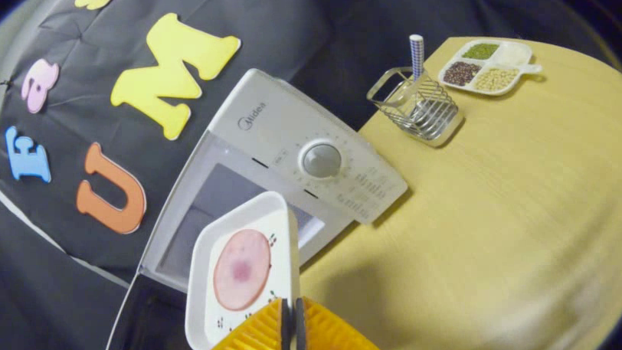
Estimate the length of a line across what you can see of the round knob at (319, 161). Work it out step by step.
True span ~ 4.0 cm
Edge pixels: (302, 161), (341, 161)
Apparent span = 341 - 302 = 39 px
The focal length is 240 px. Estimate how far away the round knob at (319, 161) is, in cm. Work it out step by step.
Depth = focal length * true span / apparent span = 240 * 4.0 / 39 = 24.6 cm
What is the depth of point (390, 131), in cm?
38.6
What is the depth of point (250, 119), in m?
0.209
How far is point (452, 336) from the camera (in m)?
0.136
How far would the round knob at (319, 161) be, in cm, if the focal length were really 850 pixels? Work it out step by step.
Depth = focal length * true span / apparent span = 850 * 4.0 / 39 = 87.2 cm
